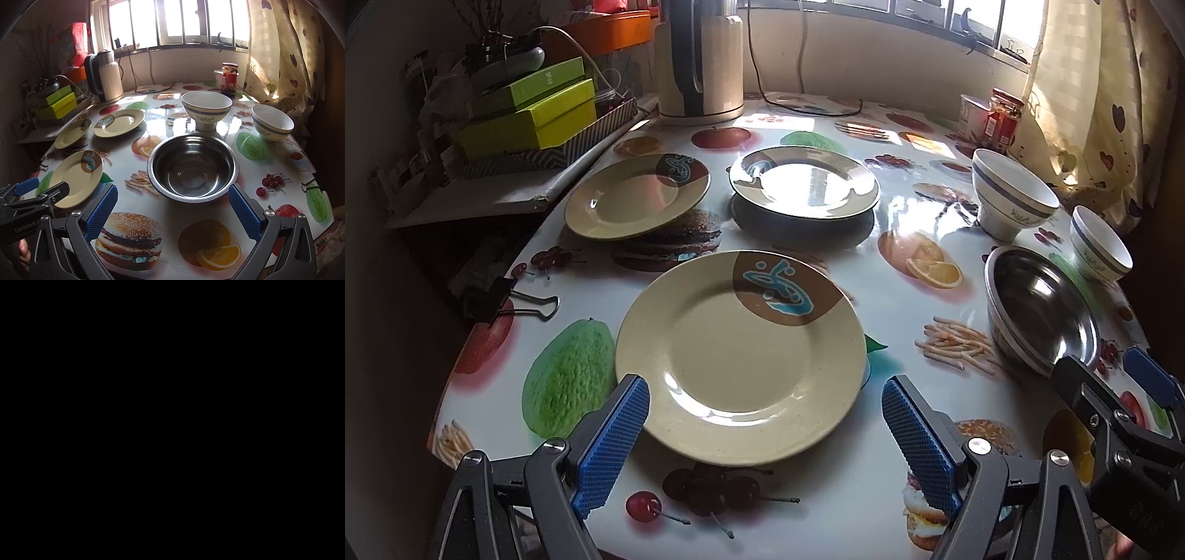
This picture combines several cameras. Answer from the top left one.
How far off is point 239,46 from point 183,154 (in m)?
0.78

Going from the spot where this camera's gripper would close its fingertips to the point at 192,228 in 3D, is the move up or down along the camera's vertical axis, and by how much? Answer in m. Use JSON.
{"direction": "down", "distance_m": 0.068}

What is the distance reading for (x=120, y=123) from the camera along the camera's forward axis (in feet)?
1.14

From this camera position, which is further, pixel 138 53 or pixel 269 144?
pixel 138 53

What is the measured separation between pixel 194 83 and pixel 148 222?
67.9cm

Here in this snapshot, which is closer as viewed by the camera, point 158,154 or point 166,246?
point 166,246

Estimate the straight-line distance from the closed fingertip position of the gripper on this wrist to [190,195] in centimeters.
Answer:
6.7

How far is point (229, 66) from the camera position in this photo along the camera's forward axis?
0.40m

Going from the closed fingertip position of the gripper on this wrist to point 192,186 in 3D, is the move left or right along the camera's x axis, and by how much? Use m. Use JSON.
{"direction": "right", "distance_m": 0.030}

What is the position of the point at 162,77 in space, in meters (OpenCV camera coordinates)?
(-0.055, -0.394, 0.683)

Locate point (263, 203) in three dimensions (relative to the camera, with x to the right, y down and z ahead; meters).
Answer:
(0.137, 0.086, 0.150)

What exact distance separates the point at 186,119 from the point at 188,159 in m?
0.15

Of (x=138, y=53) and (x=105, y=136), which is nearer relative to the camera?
(x=105, y=136)

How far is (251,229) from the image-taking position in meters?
0.06

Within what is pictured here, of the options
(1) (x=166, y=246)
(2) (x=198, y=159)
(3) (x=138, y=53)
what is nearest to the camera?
(1) (x=166, y=246)

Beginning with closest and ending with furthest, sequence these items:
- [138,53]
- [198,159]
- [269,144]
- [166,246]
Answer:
[166,246], [198,159], [269,144], [138,53]

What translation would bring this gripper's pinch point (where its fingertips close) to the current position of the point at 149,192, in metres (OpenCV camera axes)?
(-0.036, 0.034, 0.061)

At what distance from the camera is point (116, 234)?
13.8cm

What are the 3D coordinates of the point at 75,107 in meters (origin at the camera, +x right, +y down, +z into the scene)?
(-0.454, -0.183, 0.478)

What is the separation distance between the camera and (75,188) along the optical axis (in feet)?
0.64

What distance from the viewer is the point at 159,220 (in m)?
0.16

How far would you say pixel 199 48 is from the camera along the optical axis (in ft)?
1.83

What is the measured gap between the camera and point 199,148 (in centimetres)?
22.5

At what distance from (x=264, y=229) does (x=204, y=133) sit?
0.25 m

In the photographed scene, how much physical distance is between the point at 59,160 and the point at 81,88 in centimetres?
51.1

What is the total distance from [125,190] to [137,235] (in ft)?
0.25

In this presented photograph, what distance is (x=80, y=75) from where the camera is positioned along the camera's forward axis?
495 millimetres
